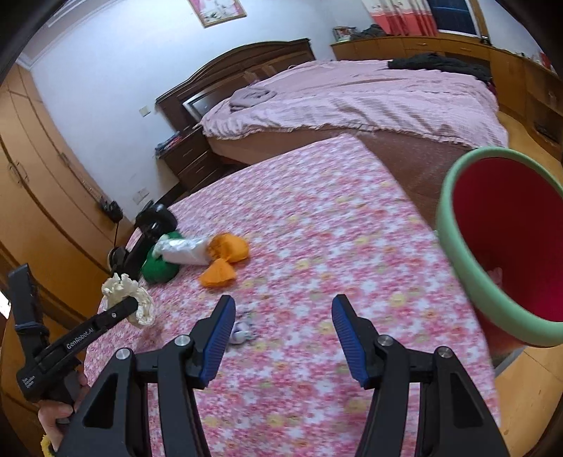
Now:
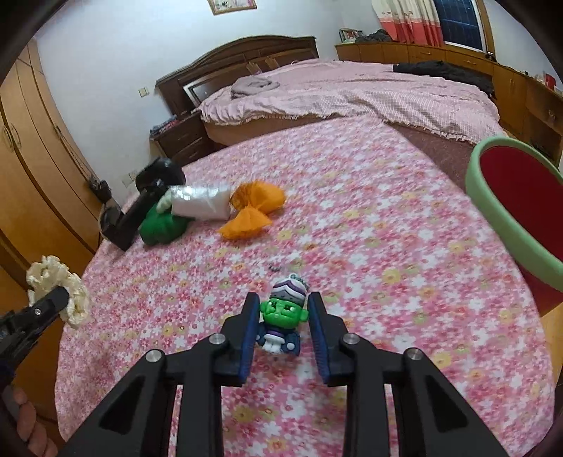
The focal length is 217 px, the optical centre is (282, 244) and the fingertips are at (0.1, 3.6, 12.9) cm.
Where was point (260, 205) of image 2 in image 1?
[228, 257]
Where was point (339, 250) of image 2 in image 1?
[286, 302]
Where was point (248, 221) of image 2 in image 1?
[218, 273]
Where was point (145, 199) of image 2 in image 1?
[144, 241]
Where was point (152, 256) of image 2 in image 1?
[154, 294]
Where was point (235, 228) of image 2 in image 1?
[208, 280]
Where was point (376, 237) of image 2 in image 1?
[320, 289]
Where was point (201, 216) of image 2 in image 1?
[186, 262]
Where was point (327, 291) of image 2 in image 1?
[272, 338]
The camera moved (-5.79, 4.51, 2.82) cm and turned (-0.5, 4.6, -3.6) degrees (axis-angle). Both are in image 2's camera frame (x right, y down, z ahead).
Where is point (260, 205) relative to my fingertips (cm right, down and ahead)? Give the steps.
Same point in image 1: (228, 257)
Lens distortion: small
Corrected for the turn = (228, 257) rotated by (0.5, -4.6, 3.6) degrees = (208, 251)
Parallax in x = 208 - 260 = -52 px
Pixels from centre = 208 - 282 = -74 px
Depth = (focal length × move right - pixels from centre × move ahead) / parallax = (217 × (-5.79) - (-74) × 2.82) / (-52) = (-1256.43 - (-208.68)) / (-52) = -1047.75 / (-52) = 20.1 cm
Right of the camera = (x - centre x) × depth / focal length = (260 - 282) × 20.1 / 217 = -2.0 cm
Down from the camera = (y - centre y) × depth / focal length = (205 - 244) × 20.1 / 217 = -3.6 cm
From the fingertips = (right, down, depth) - fingertips = (-2.0, -3.6, 20.1) - (0.1, 3.6, 12.9) = (-2.1, -7.2, 7.2) cm
Would closing now pinch that exact spot? no
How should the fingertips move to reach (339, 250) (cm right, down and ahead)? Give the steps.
Same point in image 1: (286, 302)
Lens distortion: small
Corrected for the turn = (286, 302) rotated by (0.5, -4.6, 3.6) degrees = (265, 300)
Parallax in x = 265 - 339 = -74 px
Pixels from centre = 265 - 282 = -17 px
Depth = (focal length × move right - pixels from centre × move ahead) / parallax = (217 × (-5.79) - (-17) × 2.82) / (-74) = (-1256.43 - (-47.94)) / (-74) = -1208.49 / (-74) = 16.3 cm
Right of the camera = (x - centre x) × depth / focal length = (339 - 282) × 16.3 / 217 = 4.3 cm
Down from the camera = (y - centre y) × depth / focal length = (250 - 244) × 16.3 / 217 = 0.5 cm
From the fingertips = (right, down, depth) - fingertips = (4.3, 0.5, 16.3) - (0.1, 3.6, 12.9) = (4.2, -3.1, 3.4) cm
Would closing now pinch that exact spot? no
